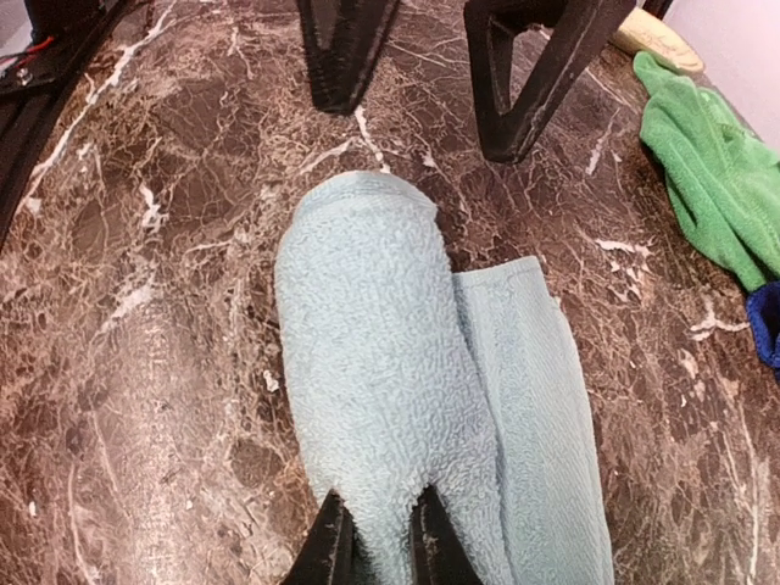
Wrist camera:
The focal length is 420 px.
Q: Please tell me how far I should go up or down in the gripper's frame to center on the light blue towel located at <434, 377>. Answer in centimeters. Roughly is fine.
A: 3 up
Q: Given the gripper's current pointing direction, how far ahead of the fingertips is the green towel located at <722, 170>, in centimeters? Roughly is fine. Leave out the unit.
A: 15
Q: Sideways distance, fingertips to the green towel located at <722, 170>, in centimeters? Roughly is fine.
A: 22 right
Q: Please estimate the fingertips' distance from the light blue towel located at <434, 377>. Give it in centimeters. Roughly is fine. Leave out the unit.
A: 4
